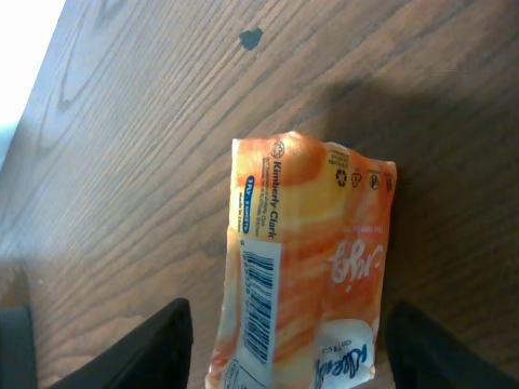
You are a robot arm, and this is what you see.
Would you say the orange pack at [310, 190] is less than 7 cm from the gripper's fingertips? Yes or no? yes
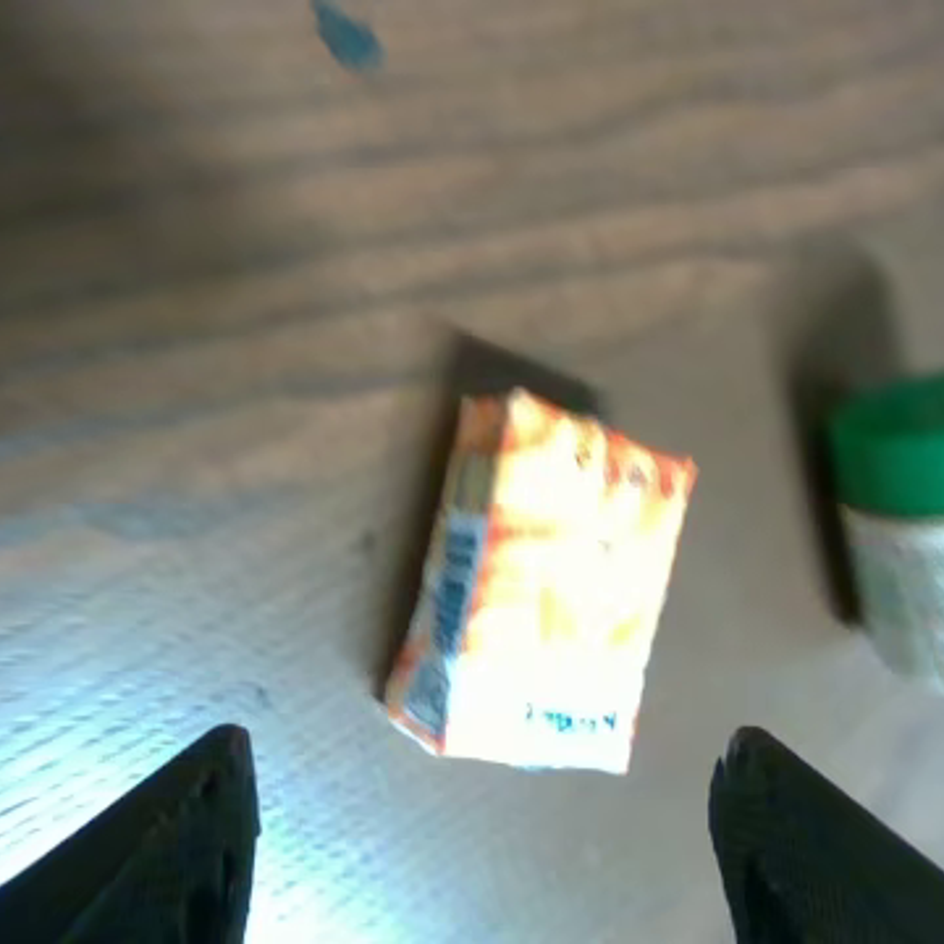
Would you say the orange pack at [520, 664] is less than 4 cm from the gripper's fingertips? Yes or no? no
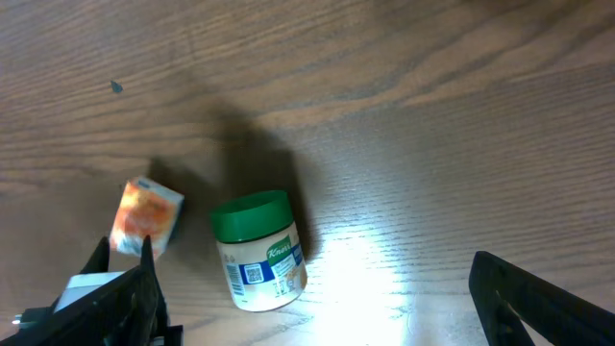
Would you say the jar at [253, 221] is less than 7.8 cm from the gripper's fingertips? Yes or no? no
